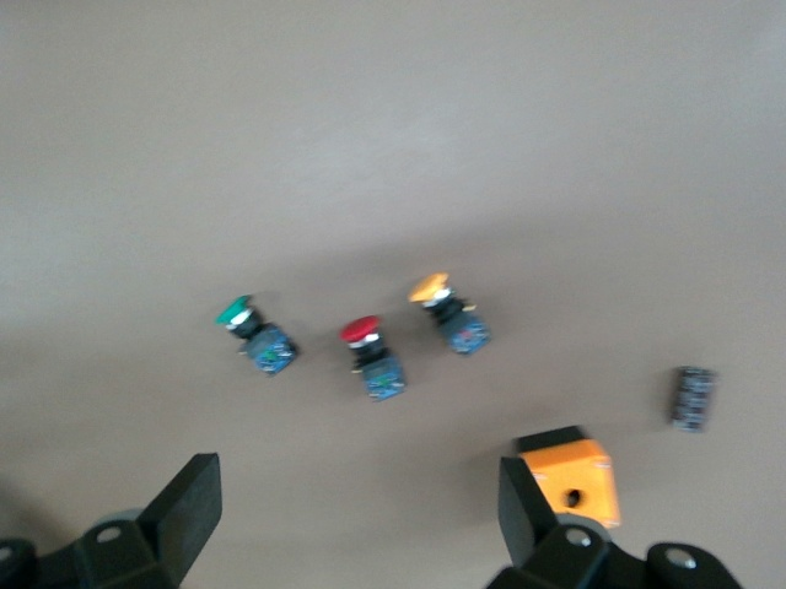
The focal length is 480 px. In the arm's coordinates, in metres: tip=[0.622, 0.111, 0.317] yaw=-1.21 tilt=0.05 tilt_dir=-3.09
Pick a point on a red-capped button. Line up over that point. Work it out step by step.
Red-capped button: pixel (364, 325)
Spot straight below the gripper: (386, 303)
Offset right in the picture ≈ -0.023 m
Offset up in the picture ≈ -0.017 m
Picture right, in the arm's axes = (cos(yaw), sin(yaw)) = (cos(-1.21), sin(-1.21)) = (0.353, -0.936)
Picture up, in the arm's axes = (-sin(yaw), cos(yaw)) = (0.936, 0.353)
Move = offset right × picture right + offset up × picture up = -0.023 × (0.353, -0.936) + (-0.017) × (0.936, 0.353) = (-0.024, 0.016) m
New position = tip + move = (0.622, 0.111) + (-0.024, 0.016) = (0.598, 0.127) m
Length of the move = √((-0.024)² + 0.016²) = 0.029 m
Lined up before moving (within 0.02 m)? 0.029 ≥ 0.02, so no
